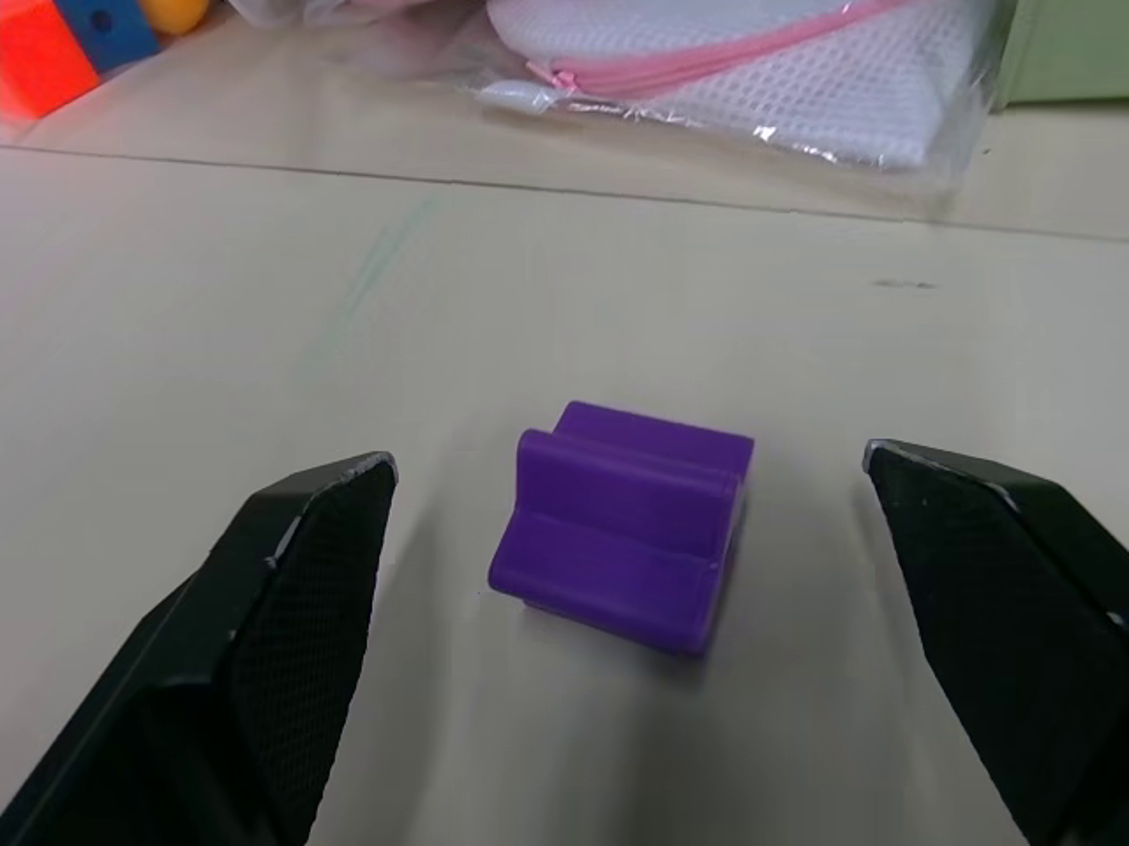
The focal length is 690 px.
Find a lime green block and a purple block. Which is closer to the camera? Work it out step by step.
Lime green block: pixel (1068, 44), depth ~ 16.1 cm
Purple block: pixel (628, 497), depth ~ 9.3 cm
Compare the depths: 9.3 < 16.1
Closer: purple block
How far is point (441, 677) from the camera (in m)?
0.10
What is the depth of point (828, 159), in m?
0.17
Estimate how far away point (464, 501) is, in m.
0.12
